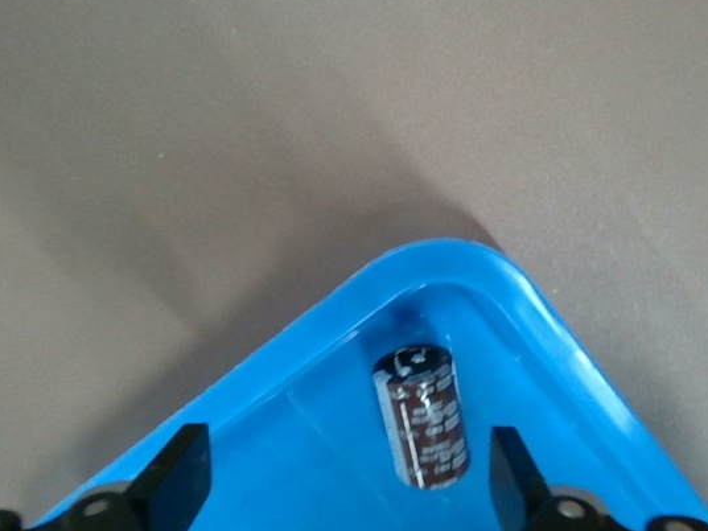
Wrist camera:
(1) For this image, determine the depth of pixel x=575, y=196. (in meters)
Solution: 0.181 meters.
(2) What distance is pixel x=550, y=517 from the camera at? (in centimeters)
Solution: 10.2 centimeters.
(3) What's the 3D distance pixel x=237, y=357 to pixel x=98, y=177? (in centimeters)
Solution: 8.8 centimeters.
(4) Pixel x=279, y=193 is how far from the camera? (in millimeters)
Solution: 193 millimeters.
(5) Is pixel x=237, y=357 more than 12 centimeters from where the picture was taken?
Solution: Yep.
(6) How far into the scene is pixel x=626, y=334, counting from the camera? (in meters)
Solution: 0.193 meters.
